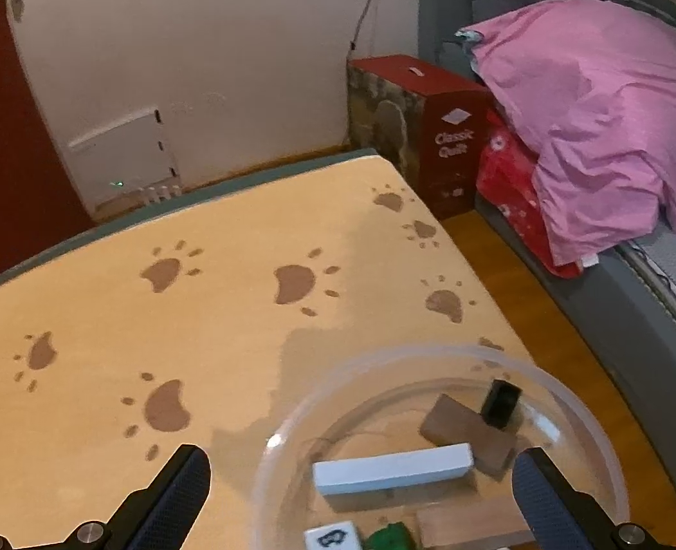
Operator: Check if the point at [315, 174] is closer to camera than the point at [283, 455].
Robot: No.
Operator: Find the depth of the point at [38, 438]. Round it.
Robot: 24 cm.
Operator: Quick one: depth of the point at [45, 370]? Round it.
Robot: 29 cm.
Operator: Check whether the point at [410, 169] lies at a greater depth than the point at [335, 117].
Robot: No.
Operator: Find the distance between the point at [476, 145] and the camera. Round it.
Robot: 129 cm.
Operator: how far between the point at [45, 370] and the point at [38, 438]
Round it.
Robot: 7 cm.
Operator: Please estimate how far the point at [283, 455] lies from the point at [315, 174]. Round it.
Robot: 32 cm.
